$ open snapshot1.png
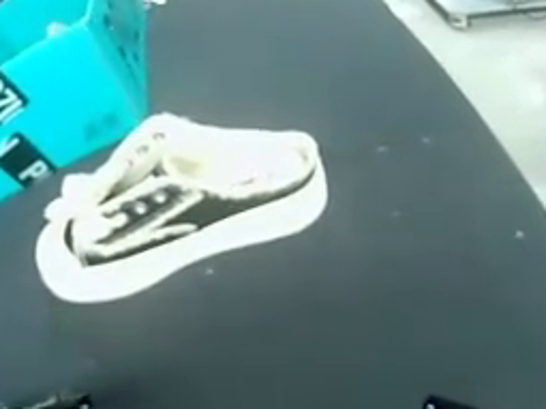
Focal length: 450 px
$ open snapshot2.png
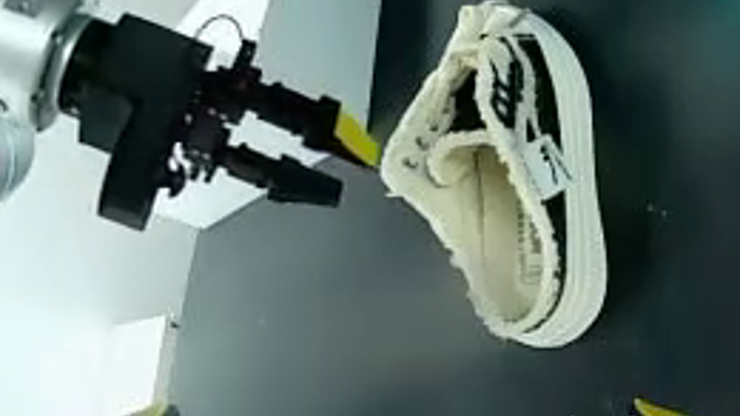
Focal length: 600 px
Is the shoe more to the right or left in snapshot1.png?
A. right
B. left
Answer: B. left
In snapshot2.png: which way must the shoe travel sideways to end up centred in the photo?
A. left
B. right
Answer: A. left
